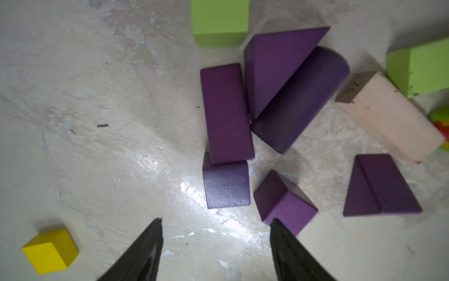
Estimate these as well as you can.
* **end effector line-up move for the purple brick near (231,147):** 0.9 cm right and 3.5 cm up.
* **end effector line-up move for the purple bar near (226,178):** 0.6 cm right and 1.9 cm up.
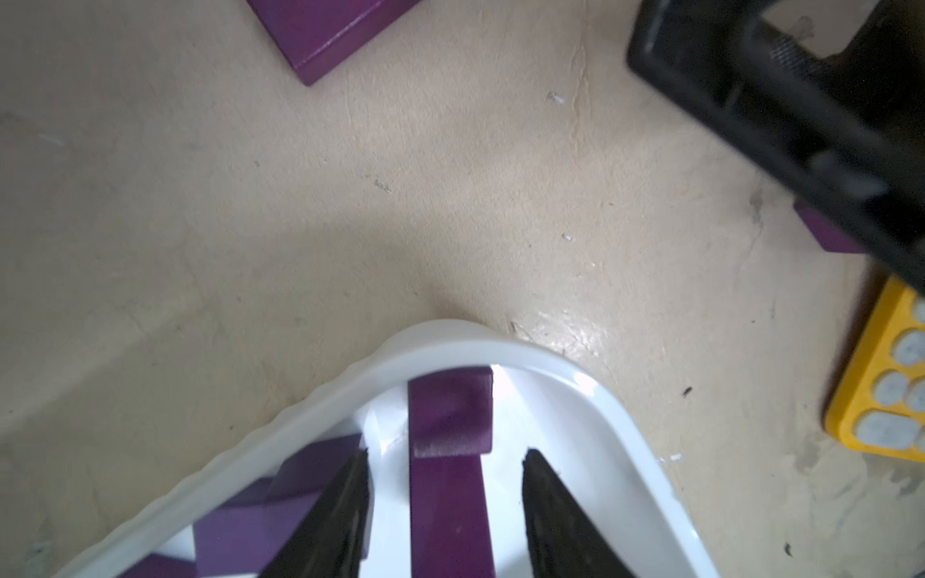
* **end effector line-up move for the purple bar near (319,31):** 4.1 cm left and 10.8 cm up.
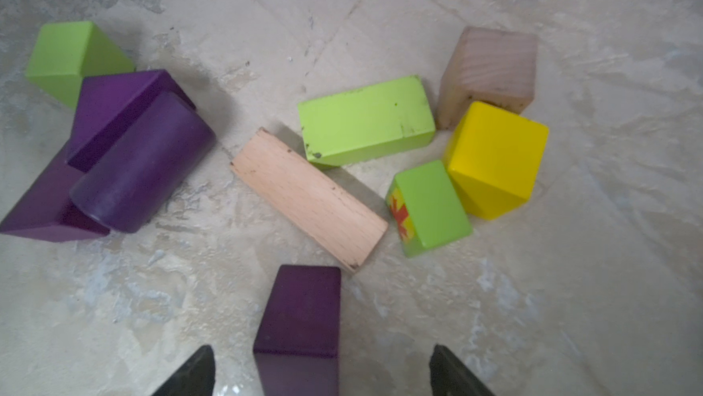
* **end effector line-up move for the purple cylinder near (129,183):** 8.4 cm left and 4.7 cm up.
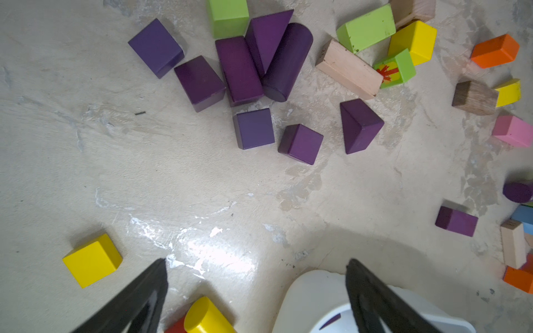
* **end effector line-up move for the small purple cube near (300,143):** 4.1 cm right and 2.2 cm up.
